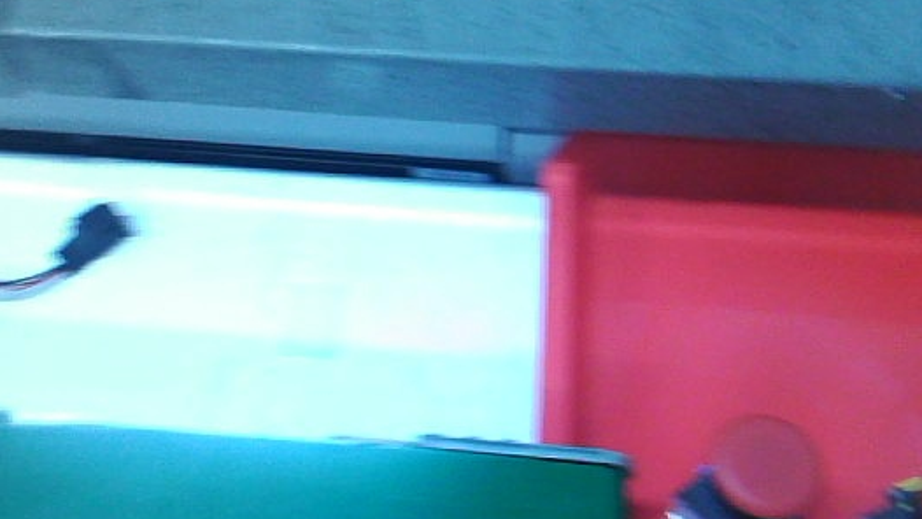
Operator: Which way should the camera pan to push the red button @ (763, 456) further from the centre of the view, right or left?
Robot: Left.
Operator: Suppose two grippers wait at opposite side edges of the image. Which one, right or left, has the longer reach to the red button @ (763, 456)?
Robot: Left.
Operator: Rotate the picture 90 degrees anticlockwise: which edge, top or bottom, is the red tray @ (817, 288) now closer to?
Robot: Top.
